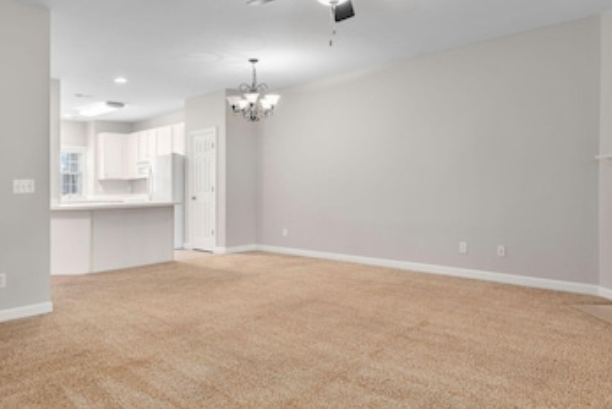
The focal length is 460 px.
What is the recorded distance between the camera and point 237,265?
649 cm

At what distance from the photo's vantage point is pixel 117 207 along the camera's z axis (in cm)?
599

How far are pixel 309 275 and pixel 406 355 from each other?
273cm

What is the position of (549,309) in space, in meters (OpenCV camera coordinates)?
(2.16, 0.94, 4.30)

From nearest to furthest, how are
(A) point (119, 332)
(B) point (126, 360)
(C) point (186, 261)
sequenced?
(B) point (126, 360)
(A) point (119, 332)
(C) point (186, 261)

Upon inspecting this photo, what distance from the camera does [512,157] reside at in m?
5.32

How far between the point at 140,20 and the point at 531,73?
13.6 ft

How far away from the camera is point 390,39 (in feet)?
17.2

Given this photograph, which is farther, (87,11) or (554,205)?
(554,205)

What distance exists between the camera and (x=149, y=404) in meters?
2.30

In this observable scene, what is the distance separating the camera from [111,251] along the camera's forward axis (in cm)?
600

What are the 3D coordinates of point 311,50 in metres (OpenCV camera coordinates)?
(0.04, -1.88, 5.54)

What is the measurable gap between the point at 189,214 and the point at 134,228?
6.75 feet

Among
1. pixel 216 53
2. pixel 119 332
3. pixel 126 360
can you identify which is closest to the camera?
pixel 126 360

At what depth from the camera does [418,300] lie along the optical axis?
4.56 m

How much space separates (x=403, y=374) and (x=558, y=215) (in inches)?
126

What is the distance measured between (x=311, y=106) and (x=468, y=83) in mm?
2482

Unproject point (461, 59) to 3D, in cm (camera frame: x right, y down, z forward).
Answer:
(184, -176, 565)

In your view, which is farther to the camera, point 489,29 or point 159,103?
point 159,103

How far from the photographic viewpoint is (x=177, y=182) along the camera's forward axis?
27.1ft

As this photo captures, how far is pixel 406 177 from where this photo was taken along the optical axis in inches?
244

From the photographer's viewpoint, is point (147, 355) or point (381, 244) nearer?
point (147, 355)

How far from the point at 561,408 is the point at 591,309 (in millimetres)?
2204
